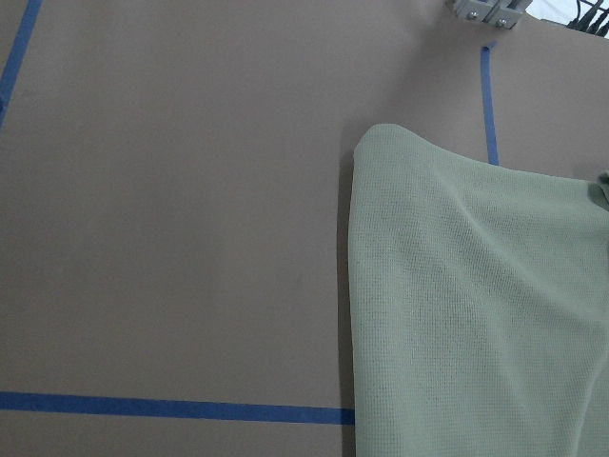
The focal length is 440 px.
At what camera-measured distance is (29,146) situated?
1.016ft

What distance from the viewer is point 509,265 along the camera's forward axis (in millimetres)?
365

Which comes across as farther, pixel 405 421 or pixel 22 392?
pixel 405 421

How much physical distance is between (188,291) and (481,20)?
1.280 feet

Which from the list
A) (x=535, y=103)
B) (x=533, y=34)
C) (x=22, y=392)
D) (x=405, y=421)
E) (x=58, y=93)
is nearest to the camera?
(x=22, y=392)

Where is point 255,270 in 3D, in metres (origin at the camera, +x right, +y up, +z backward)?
(-0.035, -0.028, -0.317)

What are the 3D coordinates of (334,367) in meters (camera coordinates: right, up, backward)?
(0.020, -0.095, -0.307)

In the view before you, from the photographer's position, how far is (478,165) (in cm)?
39.2

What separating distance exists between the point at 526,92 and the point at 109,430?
0.46m

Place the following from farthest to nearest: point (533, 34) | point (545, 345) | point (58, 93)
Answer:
point (533, 34) > point (545, 345) > point (58, 93)

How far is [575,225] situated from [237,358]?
12.50 inches

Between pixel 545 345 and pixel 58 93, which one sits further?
pixel 545 345

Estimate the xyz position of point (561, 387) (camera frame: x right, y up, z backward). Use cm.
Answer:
(19.8, -12.0, -34.0)

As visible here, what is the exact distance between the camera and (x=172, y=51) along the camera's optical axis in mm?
360

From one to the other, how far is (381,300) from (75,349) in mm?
207

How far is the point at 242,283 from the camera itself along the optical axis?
1.023ft

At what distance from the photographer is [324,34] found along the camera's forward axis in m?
0.40

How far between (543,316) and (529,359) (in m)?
0.04

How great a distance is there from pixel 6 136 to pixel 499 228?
1.262 feet

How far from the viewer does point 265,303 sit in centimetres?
31.1

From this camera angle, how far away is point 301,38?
1.293ft

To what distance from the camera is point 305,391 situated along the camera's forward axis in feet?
0.98

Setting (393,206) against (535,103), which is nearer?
(393,206)
